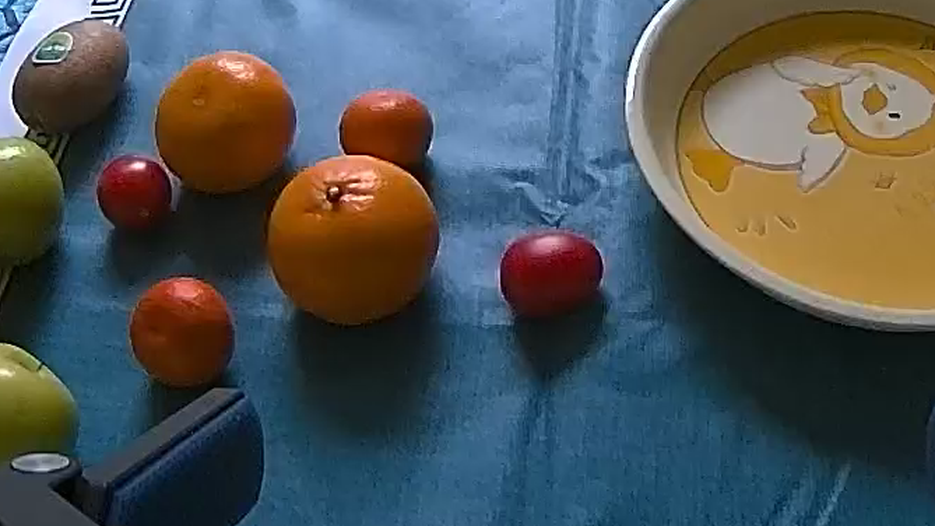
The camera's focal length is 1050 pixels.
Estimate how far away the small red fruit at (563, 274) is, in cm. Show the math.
Actual size ≈ 3.6 cm
Opposite edges: (499, 274), (603, 274)
Apparent size = 603 - 499 = 104 px
Distance = focal length * actual size / apparent size = 1050 * 3.6 / 104 = 36.3 cm
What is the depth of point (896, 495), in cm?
32.0
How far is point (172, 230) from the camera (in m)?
0.405
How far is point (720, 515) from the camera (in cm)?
32.0
